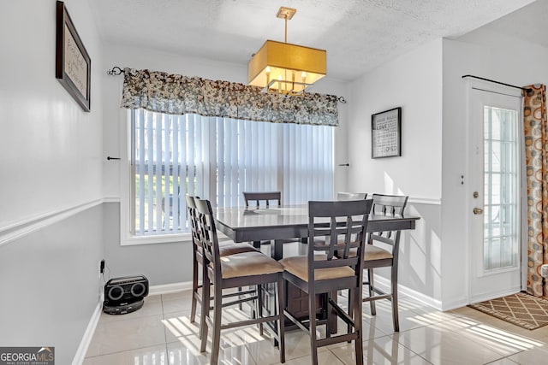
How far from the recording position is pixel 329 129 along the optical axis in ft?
13.6

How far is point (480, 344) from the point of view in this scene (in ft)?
7.25

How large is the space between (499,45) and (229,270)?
11.5ft

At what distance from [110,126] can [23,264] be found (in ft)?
7.66

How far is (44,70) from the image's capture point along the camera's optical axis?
135 centimetres

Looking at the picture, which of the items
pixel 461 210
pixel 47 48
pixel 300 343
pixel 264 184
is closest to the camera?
pixel 47 48

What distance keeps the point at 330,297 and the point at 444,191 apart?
1.61 meters

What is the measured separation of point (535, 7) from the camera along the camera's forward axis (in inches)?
104

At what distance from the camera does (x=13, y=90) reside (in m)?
1.03

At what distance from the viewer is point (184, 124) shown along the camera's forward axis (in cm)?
338

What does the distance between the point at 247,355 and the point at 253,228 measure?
94 cm

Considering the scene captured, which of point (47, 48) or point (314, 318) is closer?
point (47, 48)

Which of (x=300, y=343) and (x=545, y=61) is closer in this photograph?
(x=300, y=343)

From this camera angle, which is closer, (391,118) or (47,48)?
(47,48)

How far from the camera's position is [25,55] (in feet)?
3.71

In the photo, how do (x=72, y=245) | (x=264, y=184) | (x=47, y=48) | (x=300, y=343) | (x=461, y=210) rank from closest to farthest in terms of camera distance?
(x=47, y=48) < (x=72, y=245) < (x=300, y=343) < (x=461, y=210) < (x=264, y=184)

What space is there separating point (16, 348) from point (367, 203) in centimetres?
171

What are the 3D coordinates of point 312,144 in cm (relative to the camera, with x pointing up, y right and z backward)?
(51, 52, -405)

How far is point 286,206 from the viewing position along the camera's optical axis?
3.14 m

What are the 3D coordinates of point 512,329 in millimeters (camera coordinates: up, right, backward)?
(-1172, 1897, -2432)

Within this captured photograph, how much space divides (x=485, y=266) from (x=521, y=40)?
8.00ft

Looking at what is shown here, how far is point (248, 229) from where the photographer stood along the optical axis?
1797 mm

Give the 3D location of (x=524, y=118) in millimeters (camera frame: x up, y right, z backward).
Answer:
(686, 2674, -3264)
